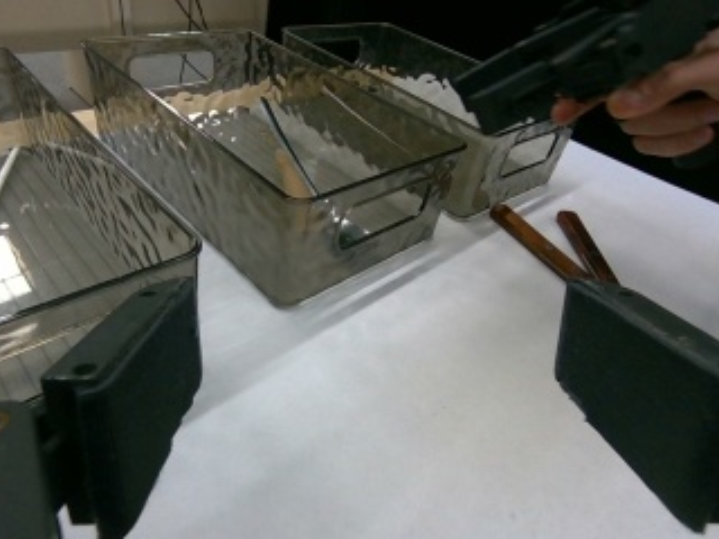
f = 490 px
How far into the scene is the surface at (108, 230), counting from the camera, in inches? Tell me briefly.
About 11.2 inches from the camera.
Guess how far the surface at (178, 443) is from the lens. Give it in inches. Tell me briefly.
8.4 inches from the camera.
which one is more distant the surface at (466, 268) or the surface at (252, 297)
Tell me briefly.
I'd go with the surface at (466, 268).
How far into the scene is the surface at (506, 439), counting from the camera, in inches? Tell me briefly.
It's 9.7 inches away.
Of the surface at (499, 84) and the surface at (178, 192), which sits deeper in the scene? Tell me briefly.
The more distant is the surface at (178, 192).
